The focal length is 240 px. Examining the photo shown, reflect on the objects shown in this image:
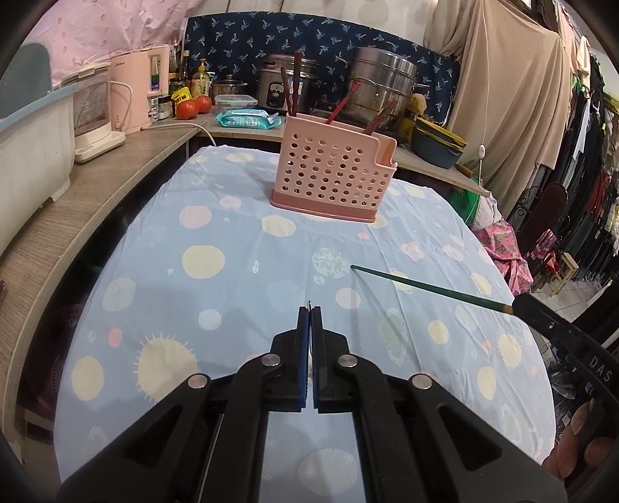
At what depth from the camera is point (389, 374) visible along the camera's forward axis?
0.685 feet

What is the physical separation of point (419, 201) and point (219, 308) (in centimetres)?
51.8

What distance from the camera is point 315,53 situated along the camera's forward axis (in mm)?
859

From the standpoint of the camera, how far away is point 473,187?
0.756 meters

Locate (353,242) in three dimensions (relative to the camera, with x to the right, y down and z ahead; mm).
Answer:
(64, -12, 347)

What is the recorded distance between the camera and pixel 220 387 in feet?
0.219

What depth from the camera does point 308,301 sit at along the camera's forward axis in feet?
0.842

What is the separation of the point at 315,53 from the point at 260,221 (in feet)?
3.465

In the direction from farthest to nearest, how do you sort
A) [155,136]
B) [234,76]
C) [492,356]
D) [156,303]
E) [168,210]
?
1. [234,76]
2. [155,136]
3. [168,210]
4. [492,356]
5. [156,303]

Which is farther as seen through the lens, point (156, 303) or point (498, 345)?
point (498, 345)

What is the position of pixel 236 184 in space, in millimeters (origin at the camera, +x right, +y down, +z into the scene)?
(-129, -118, 396)

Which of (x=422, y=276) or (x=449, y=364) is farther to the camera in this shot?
(x=422, y=276)

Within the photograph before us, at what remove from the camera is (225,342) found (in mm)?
200

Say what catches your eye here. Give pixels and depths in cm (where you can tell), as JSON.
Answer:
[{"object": "pink perforated utensil holder", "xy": [333, 174], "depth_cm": 34.5}, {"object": "pink kettle", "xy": [137, 89], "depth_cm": 38.7}, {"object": "wooden counter", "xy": [97, 194]}, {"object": "light blue spotted cloth", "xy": [232, 271], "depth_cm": 26.3}, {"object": "rice cooker", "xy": [277, 89], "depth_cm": 74.9}, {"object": "green chopstick", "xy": [430, 288]}]

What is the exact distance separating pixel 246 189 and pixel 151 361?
308mm

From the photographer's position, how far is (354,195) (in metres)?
0.375

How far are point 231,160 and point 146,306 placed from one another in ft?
1.219

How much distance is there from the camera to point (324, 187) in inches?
14.26
